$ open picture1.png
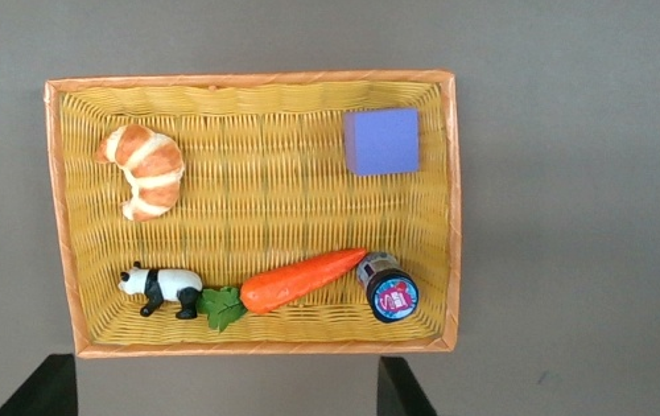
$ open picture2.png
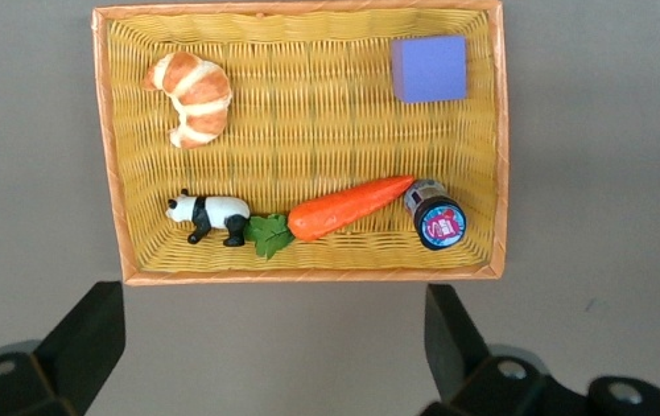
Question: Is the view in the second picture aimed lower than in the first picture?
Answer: yes

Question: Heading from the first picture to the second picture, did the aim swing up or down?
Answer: down

